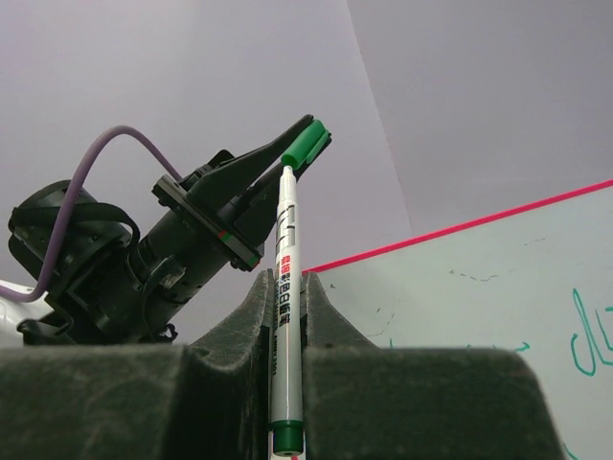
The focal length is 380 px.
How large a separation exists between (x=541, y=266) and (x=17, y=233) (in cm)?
42.3

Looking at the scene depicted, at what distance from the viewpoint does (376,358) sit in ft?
0.113

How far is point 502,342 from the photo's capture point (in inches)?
12.80

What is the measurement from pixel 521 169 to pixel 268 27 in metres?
0.556

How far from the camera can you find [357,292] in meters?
0.342

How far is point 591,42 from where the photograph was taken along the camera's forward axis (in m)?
0.470

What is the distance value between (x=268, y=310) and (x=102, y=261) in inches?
8.21

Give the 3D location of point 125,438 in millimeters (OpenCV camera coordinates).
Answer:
(-15, 17, 31)

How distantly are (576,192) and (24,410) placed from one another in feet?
1.367

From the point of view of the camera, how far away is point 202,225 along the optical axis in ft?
0.754

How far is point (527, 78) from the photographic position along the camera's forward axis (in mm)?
555

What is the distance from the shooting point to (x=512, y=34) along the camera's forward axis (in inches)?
21.64

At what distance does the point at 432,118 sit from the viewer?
29.53 inches

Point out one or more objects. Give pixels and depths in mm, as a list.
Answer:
- green cap (306, 146): 204 mm
- white marker (285, 278): 133 mm

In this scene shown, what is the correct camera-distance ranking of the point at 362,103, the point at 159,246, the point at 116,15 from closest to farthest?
the point at 159,246, the point at 116,15, the point at 362,103

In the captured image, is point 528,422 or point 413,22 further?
point 413,22

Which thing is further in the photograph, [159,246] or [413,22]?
[413,22]

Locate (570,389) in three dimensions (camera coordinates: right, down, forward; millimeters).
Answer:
(221, 133, 315)
